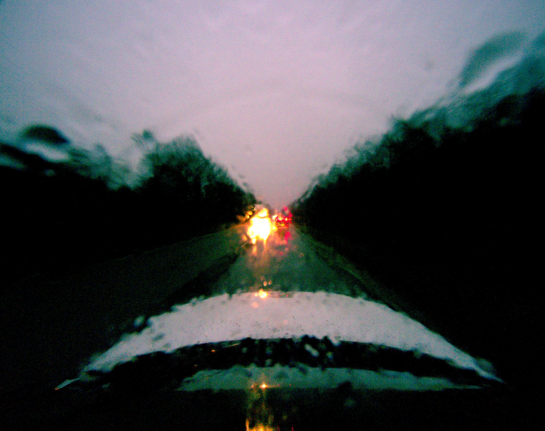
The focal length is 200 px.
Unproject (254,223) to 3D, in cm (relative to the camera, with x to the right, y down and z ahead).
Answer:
(-434, 175, 4093)

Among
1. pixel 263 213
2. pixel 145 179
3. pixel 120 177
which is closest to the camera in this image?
pixel 120 177

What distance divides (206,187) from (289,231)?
14.4 metres

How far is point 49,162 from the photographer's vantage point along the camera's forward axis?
9.07m

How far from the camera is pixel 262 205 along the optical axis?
140 feet

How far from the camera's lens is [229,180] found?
36775mm

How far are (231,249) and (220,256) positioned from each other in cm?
176

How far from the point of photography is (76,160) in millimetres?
11130

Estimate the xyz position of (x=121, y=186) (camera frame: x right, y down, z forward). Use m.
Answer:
(-10.06, -1.77, 13.27)

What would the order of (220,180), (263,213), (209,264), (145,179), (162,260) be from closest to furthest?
(209,264)
(162,260)
(145,179)
(220,180)
(263,213)

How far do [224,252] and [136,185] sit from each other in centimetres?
1244

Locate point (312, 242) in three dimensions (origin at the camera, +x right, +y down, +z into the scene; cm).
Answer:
(204, 156, 1136)

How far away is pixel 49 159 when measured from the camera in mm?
8886

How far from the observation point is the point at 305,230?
1993 cm

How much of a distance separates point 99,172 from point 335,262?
13888 mm

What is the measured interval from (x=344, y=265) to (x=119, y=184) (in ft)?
47.3

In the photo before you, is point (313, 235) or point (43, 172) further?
point (313, 235)

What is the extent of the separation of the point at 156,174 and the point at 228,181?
753 inches

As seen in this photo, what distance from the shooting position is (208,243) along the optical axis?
452 inches

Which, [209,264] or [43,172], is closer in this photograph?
[209,264]

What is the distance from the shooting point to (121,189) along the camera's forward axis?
43.2 feet

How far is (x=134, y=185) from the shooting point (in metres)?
16.3

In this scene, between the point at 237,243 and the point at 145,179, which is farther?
the point at 145,179
